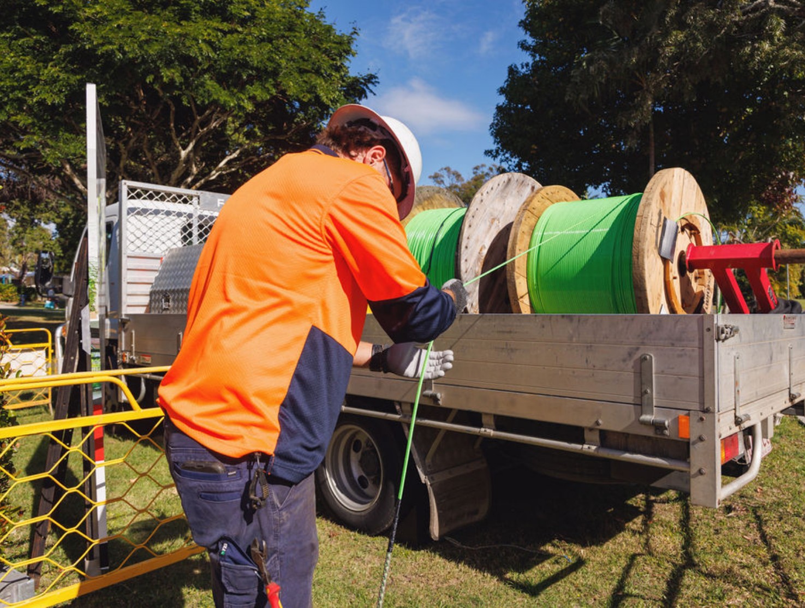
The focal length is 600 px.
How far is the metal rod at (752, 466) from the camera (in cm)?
307.4
